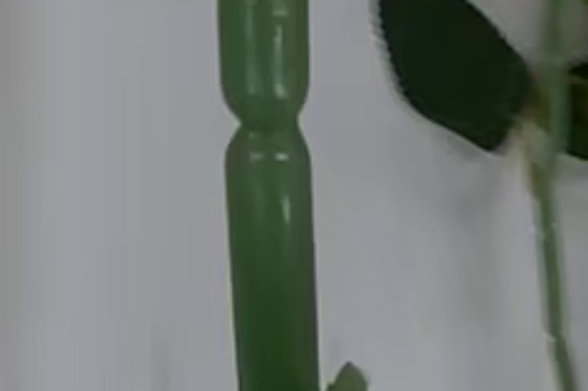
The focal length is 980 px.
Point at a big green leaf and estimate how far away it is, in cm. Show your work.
Pixel: (443, 55)
Edge pixels: (403, 94), (482, 15)
Apparent span = sqrt((482 - 403)^2 + (94 - 15)^2) = 112 px
Actual span ≈ 3.0 cm
Depth = focal length * actual span / apparent span = 980 * 3.0 / 112 = 26.2 cm
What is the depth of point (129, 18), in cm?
27.0
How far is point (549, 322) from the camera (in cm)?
28.5
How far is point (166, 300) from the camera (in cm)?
28.5
